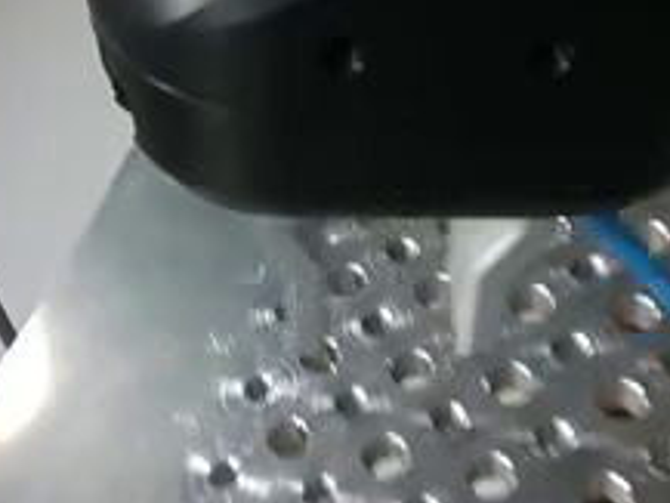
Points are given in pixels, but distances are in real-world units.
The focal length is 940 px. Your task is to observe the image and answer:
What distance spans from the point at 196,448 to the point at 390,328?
47mm

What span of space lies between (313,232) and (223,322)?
0.03 metres

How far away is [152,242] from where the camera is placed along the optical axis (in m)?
0.23

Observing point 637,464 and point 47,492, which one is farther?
point 47,492

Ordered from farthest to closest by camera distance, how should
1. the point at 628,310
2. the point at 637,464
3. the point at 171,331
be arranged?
the point at 171,331
the point at 628,310
the point at 637,464

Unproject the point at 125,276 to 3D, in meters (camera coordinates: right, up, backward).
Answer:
(-0.050, -0.006, -0.222)

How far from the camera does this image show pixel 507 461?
6.81 inches

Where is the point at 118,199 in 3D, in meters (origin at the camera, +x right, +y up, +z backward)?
(-0.055, 0.013, -0.239)

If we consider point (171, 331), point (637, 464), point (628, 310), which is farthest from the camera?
point (171, 331)

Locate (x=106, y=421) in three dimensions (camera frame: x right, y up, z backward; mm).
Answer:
(-48, -36, -196)

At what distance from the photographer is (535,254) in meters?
0.20

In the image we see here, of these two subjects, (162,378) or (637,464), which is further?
(162,378)

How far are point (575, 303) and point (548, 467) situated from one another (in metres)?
0.04

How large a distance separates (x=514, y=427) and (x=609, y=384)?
0.02 m

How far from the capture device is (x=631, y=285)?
0.627 ft

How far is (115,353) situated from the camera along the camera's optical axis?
0.21m

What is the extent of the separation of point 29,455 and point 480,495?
0.308ft

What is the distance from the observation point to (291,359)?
19.7 cm

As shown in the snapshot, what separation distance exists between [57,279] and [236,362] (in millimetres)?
56

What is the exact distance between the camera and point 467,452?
17.5 centimetres

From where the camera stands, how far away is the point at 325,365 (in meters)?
0.19

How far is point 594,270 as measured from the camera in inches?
7.68

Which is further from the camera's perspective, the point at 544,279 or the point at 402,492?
the point at 544,279
